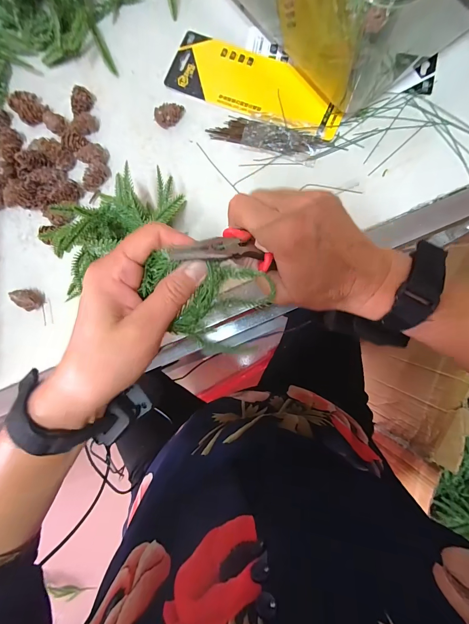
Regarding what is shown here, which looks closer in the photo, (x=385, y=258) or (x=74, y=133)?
(x=385, y=258)

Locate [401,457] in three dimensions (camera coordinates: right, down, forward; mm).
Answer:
(336, 293, 598)

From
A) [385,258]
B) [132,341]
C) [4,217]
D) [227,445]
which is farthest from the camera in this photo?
[4,217]

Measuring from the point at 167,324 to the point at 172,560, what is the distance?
0.17 m

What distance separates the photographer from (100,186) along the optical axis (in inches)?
14.56

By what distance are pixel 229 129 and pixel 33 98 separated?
26.3cm

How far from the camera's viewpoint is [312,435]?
0.33m

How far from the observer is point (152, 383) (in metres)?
0.59

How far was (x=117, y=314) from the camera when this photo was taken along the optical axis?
17.4cm

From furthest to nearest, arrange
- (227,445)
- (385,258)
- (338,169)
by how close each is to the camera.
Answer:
(338,169) > (227,445) > (385,258)

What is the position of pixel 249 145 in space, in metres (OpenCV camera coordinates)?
(0.018, -0.196, 0.351)

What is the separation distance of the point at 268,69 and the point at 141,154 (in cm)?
18.5

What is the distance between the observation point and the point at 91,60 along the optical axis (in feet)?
1.28

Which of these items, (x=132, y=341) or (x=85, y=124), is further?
(x=85, y=124)

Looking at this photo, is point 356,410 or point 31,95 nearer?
point 31,95

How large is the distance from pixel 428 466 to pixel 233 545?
0.49m

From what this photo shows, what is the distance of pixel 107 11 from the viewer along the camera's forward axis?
1.282ft

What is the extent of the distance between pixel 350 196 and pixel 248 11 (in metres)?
0.26

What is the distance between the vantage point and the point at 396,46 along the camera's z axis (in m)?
0.34

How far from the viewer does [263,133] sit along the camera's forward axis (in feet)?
1.13

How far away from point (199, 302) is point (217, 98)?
12.14 inches

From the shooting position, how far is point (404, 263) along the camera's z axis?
21.2 cm

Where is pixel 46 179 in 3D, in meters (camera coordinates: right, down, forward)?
(-0.228, -0.161, 0.360)
